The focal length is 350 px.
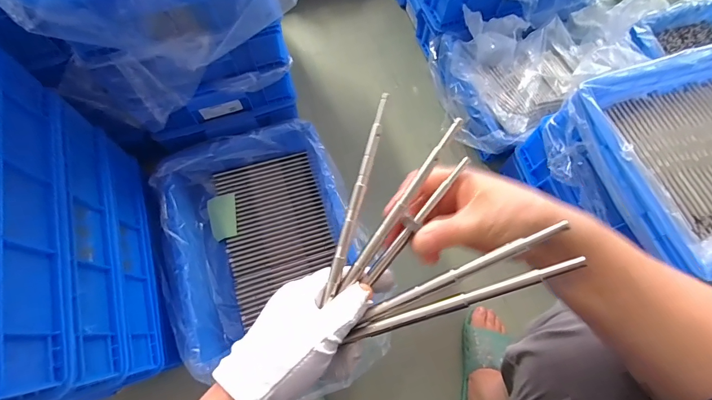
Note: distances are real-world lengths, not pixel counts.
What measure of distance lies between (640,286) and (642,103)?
49.6cm

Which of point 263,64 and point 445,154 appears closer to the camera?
point 263,64

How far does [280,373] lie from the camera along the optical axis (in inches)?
8.76

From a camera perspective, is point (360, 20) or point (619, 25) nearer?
point (619, 25)

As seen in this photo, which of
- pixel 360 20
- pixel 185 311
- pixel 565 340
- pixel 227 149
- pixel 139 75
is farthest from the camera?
pixel 360 20

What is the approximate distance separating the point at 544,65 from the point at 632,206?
0.430 meters

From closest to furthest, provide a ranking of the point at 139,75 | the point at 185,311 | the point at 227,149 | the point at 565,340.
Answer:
the point at 565,340, the point at 139,75, the point at 185,311, the point at 227,149

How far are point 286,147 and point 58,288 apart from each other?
1.511 feet

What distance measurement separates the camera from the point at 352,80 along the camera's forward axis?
0.897 meters

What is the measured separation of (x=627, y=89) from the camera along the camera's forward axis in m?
0.556

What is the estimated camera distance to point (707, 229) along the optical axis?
52.7cm

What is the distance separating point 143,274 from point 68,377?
23.6cm

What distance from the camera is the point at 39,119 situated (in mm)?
447

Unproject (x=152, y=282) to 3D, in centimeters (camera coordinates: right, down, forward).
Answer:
(-35.2, 14.3, 61.1)

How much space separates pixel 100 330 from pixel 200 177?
382 mm

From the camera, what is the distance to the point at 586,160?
0.542m

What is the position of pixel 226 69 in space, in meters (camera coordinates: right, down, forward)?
(-0.217, -0.220, 0.592)

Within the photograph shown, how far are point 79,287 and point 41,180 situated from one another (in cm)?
13.9

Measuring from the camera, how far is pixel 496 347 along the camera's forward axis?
63.8 centimetres

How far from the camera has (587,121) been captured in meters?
0.522

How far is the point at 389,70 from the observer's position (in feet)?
3.010

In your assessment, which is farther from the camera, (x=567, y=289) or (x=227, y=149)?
(x=227, y=149)

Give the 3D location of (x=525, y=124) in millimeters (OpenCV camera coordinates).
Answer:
(355, -159, 738)
